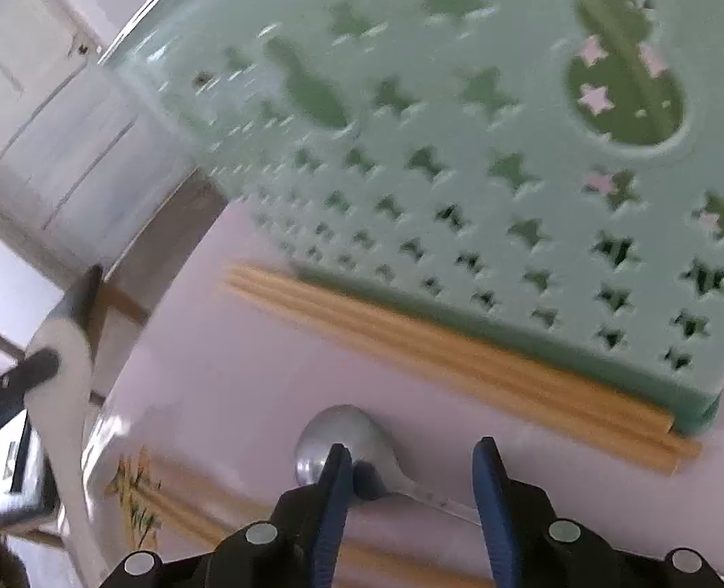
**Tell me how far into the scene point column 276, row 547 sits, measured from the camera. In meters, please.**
Somewhere near 0.07 meters.

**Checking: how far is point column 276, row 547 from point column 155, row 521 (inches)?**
That's roughly 7 inches.

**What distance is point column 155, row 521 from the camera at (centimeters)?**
It's roughly 18 centimeters from the lens.

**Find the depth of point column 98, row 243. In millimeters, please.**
1689 millimeters from the camera.

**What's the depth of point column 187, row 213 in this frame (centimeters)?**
Maybe 164 centimeters.

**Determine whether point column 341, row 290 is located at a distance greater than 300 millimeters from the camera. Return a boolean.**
false

